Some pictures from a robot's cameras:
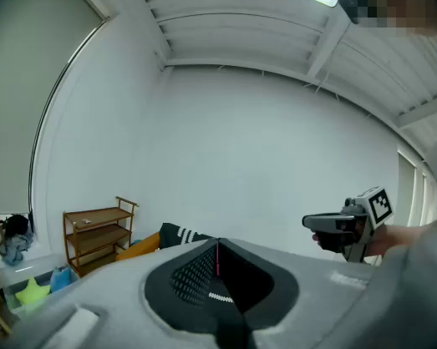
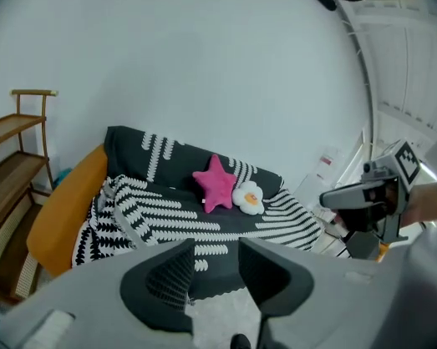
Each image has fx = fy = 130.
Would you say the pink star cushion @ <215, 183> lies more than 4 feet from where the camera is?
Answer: No
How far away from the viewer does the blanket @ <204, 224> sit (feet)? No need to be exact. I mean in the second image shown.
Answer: 2 feet
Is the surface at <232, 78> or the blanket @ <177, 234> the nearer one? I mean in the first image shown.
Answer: The blanket @ <177, 234>
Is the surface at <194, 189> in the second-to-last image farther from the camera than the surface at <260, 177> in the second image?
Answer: Yes
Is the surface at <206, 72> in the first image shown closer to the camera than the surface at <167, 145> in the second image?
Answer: No
